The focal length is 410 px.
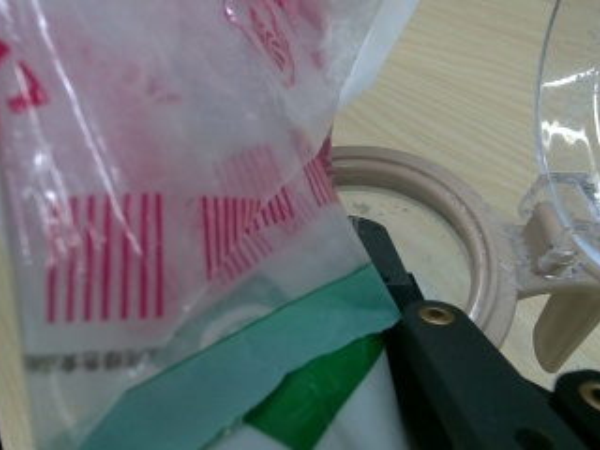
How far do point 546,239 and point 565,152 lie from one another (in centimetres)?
2.0

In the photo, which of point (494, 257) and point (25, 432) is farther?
point (25, 432)

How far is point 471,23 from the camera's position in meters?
0.34

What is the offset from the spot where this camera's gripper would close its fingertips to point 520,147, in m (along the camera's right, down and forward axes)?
(0.123, -0.054, 0.132)

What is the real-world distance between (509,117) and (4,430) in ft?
1.05

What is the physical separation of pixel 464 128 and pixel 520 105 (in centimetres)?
4.5

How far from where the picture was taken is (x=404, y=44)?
33.5 cm

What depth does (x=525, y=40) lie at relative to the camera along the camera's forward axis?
1.042 feet

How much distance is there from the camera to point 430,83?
29.6 cm

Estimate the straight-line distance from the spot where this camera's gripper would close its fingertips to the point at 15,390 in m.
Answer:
0.17

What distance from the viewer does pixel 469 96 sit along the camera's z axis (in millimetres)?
281

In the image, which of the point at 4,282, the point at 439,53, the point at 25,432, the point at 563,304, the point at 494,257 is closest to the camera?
the point at 494,257

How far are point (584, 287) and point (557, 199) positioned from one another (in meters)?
0.03

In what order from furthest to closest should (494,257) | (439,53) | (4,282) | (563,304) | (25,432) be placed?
(439,53) > (4,282) > (25,432) > (563,304) > (494,257)

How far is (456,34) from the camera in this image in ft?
1.10

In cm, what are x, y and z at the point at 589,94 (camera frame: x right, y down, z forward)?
(6.4, -2.9, 8.9)

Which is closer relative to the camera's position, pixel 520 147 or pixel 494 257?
pixel 494 257

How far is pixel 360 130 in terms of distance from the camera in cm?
27.2

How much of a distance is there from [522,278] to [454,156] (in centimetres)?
17.8

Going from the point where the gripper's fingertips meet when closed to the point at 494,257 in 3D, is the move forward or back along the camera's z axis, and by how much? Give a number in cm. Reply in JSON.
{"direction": "back", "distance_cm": 3.0}

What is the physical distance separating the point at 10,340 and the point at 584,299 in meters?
0.24

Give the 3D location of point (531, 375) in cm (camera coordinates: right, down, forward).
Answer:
(9.4, 6.2, 16.3)

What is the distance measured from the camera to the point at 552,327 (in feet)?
0.43

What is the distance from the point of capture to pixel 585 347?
0.547 feet

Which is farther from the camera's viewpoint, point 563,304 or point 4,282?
point 4,282

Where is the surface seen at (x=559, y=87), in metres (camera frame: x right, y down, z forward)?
(0.059, -0.031, 0.090)

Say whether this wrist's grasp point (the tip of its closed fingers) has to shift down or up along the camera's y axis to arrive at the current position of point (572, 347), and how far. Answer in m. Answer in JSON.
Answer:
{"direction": "down", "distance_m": 0.032}
